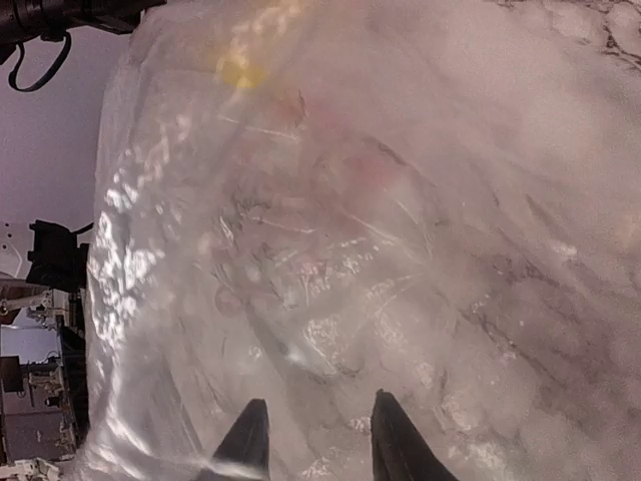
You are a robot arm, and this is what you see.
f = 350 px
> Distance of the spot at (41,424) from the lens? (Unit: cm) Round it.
224 cm
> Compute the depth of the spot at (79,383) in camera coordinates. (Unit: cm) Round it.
261 cm
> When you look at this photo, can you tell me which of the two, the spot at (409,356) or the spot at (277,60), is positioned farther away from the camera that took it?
the spot at (277,60)
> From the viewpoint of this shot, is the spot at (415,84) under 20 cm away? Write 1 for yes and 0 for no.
1
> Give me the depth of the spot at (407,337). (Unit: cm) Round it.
14 cm
